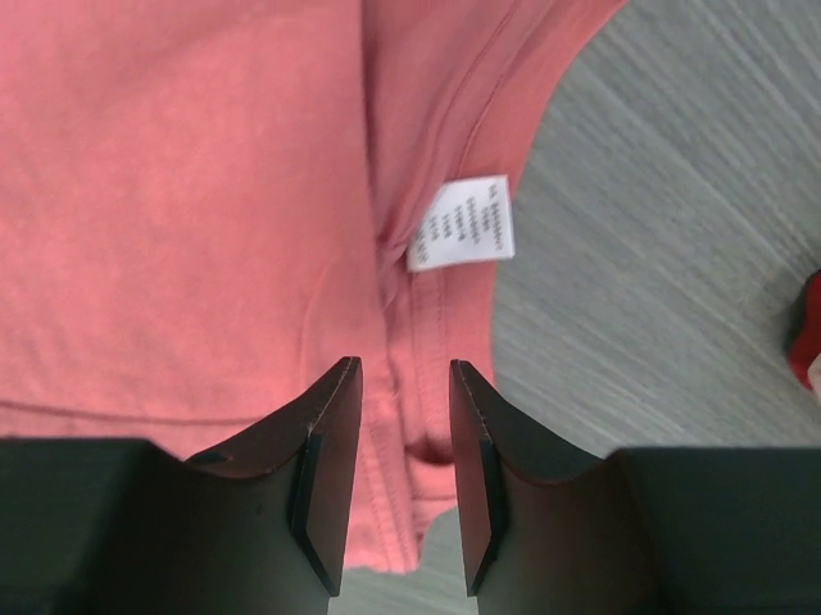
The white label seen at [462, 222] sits 6 inches from the camera.
